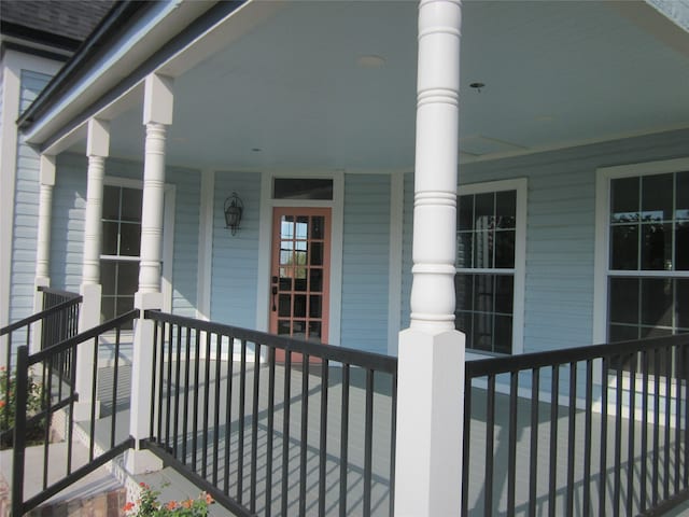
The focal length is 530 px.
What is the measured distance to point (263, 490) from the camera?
273cm

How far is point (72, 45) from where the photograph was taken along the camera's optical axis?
18.7ft

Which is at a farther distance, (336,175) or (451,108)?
(336,175)

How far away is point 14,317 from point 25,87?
2.45 meters

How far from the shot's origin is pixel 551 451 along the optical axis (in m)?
1.97

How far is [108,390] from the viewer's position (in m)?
5.00

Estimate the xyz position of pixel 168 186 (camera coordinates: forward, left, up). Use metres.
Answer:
(6.55, 2.18, 0.89)

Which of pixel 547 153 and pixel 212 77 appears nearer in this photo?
pixel 212 77

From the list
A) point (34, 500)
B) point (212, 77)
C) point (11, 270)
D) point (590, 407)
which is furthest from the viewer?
point (11, 270)

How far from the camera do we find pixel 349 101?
389 centimetres

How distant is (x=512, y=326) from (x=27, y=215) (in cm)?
516

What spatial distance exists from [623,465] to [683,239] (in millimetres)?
1924

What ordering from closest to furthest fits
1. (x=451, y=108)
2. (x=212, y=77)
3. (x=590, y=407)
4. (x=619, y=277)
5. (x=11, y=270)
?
(x=451, y=108) < (x=590, y=407) < (x=212, y=77) < (x=619, y=277) < (x=11, y=270)

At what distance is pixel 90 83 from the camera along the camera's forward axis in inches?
149

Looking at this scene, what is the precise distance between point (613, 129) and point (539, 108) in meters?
0.92

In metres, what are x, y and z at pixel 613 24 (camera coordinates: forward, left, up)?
(2.52, -1.28, 1.12)

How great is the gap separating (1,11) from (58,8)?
2.97 feet

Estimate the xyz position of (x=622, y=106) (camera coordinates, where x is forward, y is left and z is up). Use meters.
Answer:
(3.76, -1.97, 1.08)

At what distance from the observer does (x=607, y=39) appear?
2678 mm

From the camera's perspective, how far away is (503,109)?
392 cm

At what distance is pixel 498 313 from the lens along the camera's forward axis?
538 cm

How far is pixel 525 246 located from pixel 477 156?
1.07 metres

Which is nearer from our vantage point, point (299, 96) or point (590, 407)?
point (590, 407)
